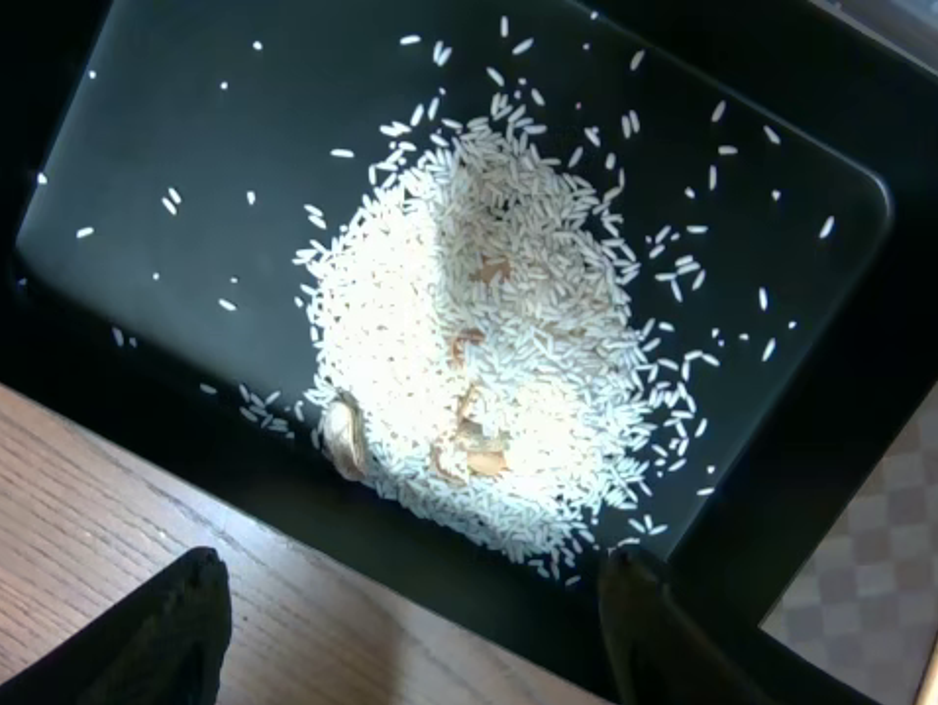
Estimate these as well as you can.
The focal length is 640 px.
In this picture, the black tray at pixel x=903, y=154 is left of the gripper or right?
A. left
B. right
B
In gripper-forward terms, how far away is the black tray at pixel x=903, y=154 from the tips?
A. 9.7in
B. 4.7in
B
